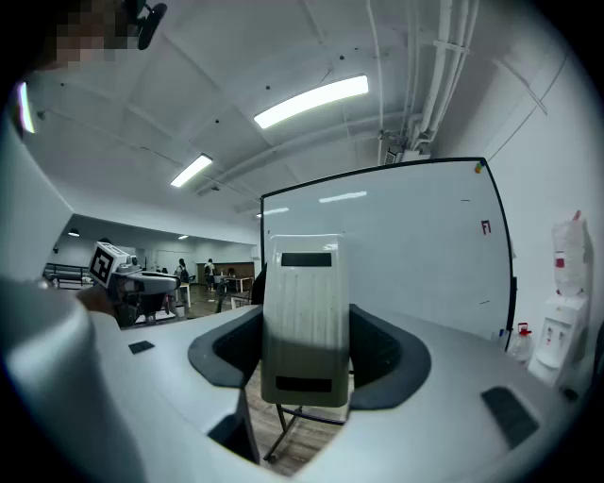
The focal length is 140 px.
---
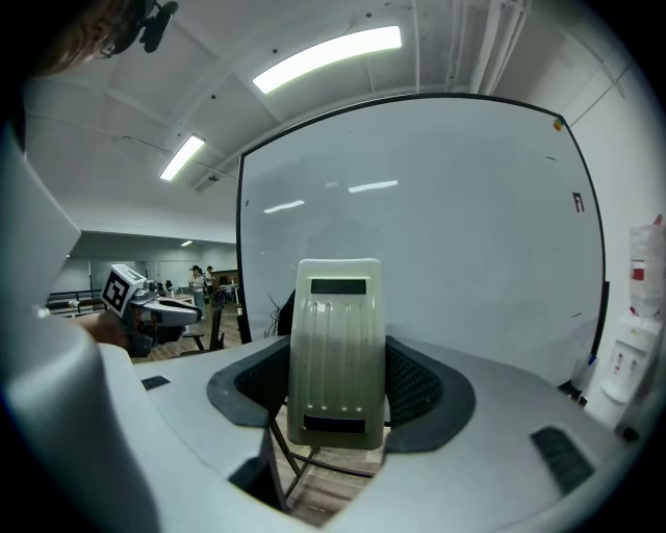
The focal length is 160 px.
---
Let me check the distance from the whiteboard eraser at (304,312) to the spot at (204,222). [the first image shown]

511 centimetres.

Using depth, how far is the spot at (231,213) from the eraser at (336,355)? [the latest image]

522 centimetres.

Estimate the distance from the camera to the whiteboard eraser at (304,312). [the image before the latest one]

8 centimetres.

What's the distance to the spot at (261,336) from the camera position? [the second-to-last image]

8 centimetres.

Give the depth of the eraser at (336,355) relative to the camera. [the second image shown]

8 centimetres.

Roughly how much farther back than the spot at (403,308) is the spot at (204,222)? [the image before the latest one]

356 centimetres.

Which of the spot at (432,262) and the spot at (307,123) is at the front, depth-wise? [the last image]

The spot at (432,262).

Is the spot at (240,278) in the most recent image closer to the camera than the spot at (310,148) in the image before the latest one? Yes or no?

Yes.

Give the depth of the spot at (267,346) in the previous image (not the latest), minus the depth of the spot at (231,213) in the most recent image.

-397 centimetres.

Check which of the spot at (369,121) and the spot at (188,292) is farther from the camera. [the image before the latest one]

The spot at (188,292).

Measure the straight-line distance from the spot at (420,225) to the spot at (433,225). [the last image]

3 centimetres.

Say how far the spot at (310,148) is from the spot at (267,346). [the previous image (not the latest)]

313 centimetres.

